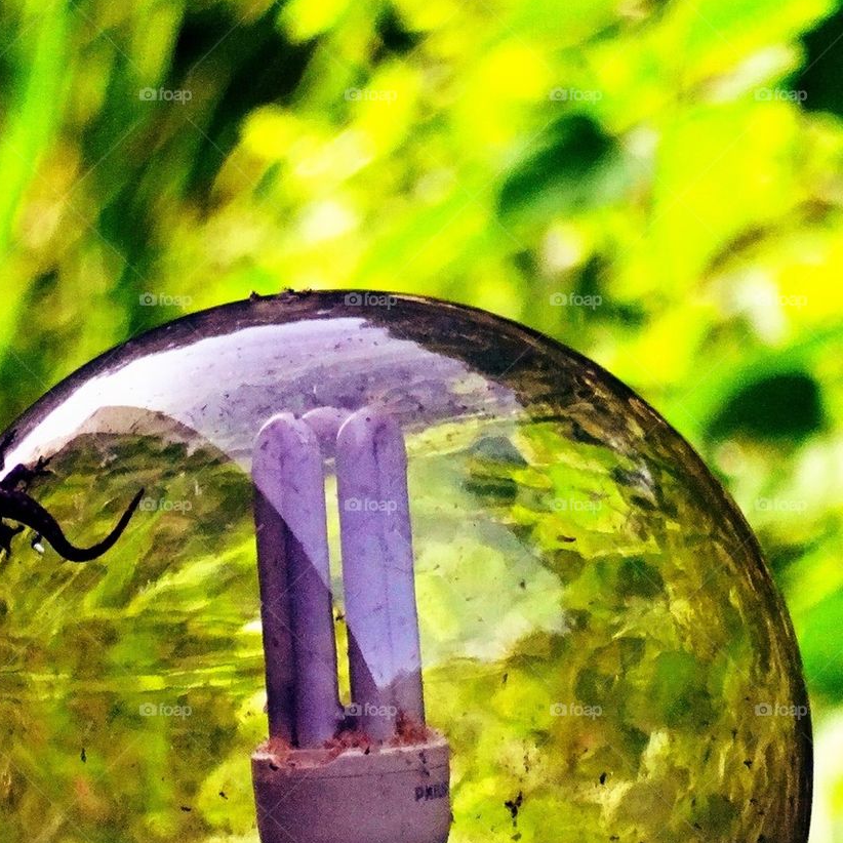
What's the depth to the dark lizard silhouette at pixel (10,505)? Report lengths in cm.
69.1
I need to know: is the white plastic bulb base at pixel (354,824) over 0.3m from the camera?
yes
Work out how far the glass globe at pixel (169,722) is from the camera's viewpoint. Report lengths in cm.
66.5
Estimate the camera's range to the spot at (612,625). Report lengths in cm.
67.5
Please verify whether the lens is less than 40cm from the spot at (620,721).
no
